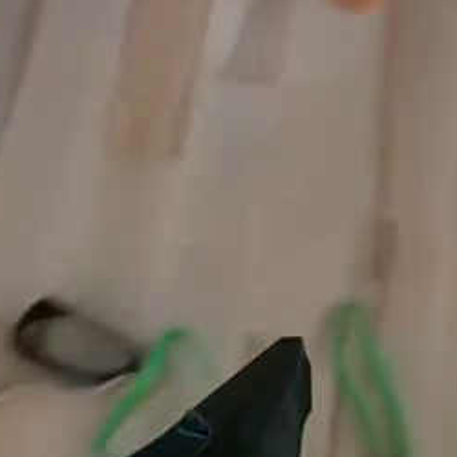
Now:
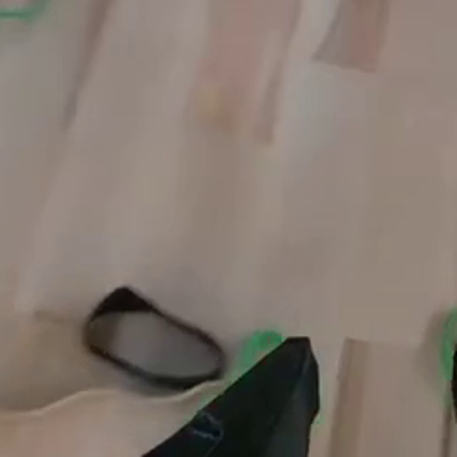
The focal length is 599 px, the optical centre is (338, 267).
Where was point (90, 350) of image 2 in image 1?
[21, 351]
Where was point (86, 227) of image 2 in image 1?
[16, 245]
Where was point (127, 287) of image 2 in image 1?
[52, 297]
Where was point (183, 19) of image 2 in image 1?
[99, 48]
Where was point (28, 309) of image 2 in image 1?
out of view
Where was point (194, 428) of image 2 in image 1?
on the gripper
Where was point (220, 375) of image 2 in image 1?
[136, 369]
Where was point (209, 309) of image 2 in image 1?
[126, 312]
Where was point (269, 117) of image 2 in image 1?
[178, 137]
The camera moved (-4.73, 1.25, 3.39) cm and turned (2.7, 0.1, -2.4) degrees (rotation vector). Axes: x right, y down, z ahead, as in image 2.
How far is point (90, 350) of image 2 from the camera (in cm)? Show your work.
Same point in image 1: (21, 351)
Lens distortion: small
Corrected for the turn = (21, 351) rotated by (-2.7, -0.1, 2.4) degrees = (13, 367)
Parallax in x = 13 − 90 = -77 px
Pixels from centre = 13 − 338 = -325 px
Depth = (focal length × move right − pixels from centre × move ahead) / parallax = (599 × (-4.73) − (-325) × 3.39) / (-77) = (-2833.27 − (-1101.75)) / (-77) = -1731.52 / (-77) = 22.5 cm
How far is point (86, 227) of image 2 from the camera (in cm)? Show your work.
Same point in image 1: (16, 245)
Lens distortion: small
Corrected for the turn = (16, 245) rotated by (-2.7, -0.1, 2.4) degrees = (16, 260)
Parallax in x = 16 − 86 = -70 px
Pixels from centre = 16 − 338 = -322 px
Depth = (focal length × move right − pixels from centre × move ahead) / parallax = (599 × (-4.73) − (-322) × 3.39) / (-70) = (-2833.27 − (-1091.58)) / (-70) = -1741.69 / (-70) = 24.9 cm
